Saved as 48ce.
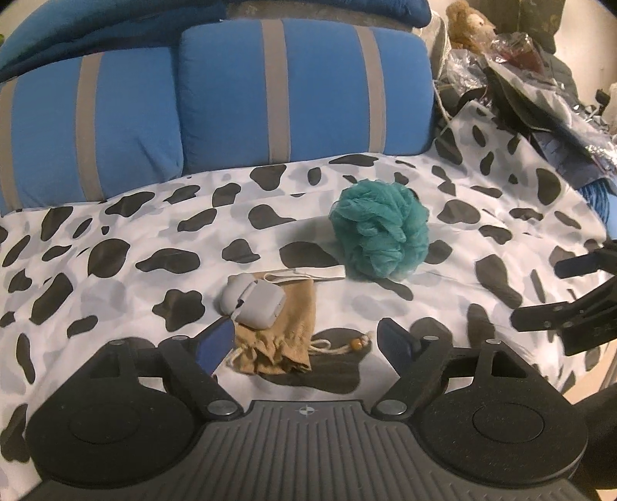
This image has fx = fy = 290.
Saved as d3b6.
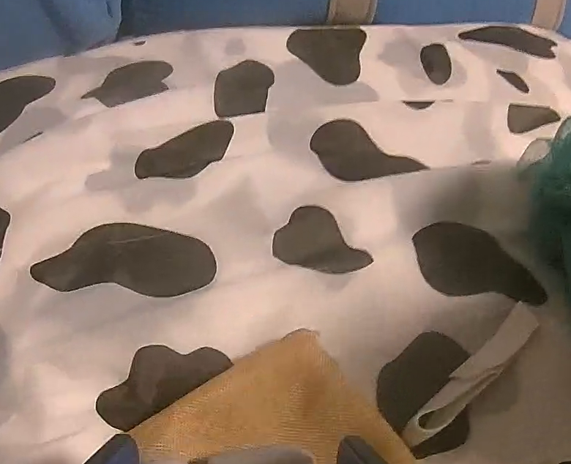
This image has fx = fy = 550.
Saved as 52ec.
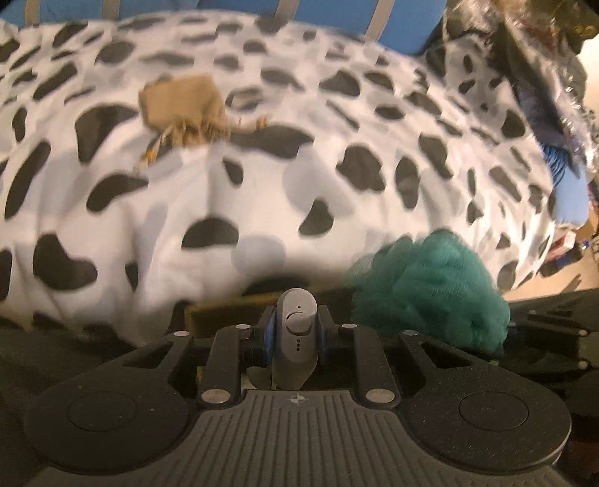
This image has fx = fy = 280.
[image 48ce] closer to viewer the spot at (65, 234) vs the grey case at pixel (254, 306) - The grey case at pixel (254, 306).
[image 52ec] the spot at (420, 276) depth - 157 mm.
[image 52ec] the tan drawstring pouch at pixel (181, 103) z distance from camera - 271 mm.
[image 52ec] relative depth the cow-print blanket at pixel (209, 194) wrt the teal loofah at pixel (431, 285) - 88 mm.
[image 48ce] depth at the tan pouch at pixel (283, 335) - 258 mm.
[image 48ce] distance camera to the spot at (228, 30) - 424 mm.
